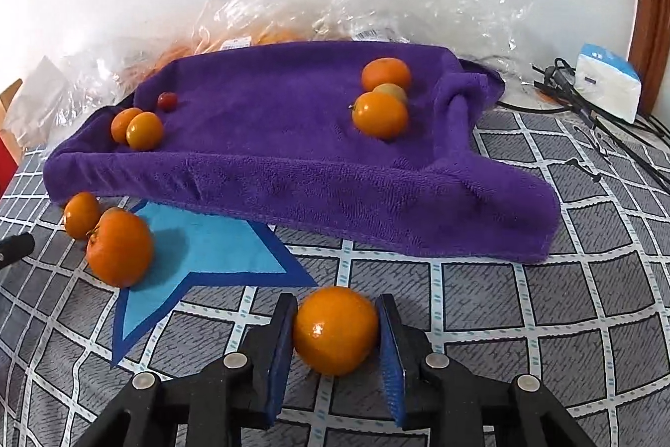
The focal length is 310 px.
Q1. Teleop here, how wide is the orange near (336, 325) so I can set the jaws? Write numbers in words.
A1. three centimetres

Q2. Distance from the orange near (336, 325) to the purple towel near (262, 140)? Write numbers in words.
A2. fifteen centimetres

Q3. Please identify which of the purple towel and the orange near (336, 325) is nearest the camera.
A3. the orange

